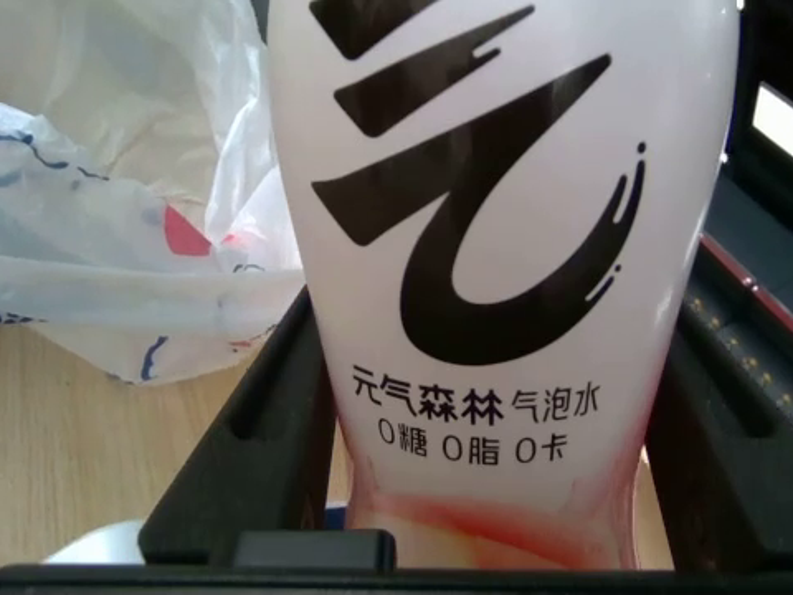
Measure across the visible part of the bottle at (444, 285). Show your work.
True span ≈ 5.4 cm
Opposite edges: (308, 285), (686, 285)
Span in pixels = 686 - 308 = 378 px
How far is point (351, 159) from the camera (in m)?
0.063
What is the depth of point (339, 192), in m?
0.065
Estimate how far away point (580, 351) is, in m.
0.071
